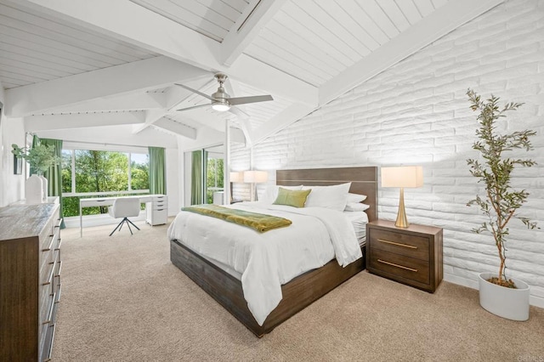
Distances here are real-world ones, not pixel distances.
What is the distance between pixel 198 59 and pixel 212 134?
3.69m

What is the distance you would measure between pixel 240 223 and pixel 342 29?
97.9 inches

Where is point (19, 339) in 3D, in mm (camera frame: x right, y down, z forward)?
(-1274, 802, 1179)

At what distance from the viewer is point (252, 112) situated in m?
4.78

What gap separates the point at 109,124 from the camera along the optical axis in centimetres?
493

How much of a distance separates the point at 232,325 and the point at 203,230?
0.98 m

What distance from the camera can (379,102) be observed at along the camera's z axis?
3305 mm

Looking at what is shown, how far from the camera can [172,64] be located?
106 inches

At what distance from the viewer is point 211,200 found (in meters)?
6.72

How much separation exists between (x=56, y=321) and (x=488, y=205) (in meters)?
4.25

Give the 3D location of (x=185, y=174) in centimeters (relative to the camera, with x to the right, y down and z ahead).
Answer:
(-267, -20, 722)

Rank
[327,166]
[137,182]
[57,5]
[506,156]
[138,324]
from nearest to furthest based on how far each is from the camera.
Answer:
[57,5] → [138,324] → [506,156] → [327,166] → [137,182]

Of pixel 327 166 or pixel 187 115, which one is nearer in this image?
pixel 327 166

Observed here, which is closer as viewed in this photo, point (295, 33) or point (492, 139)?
point (492, 139)

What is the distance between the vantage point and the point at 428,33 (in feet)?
9.05

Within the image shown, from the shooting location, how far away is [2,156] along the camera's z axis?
2.63m

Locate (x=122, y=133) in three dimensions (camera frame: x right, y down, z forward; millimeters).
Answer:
(-4012, -1269, 6270)

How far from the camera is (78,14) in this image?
169 centimetres

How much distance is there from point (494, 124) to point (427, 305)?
6.51 ft

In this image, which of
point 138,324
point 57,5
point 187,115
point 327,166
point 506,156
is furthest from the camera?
point 187,115

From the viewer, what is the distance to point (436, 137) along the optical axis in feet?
9.21

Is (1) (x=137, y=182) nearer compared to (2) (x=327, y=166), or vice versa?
(2) (x=327, y=166)

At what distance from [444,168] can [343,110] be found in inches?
64.5
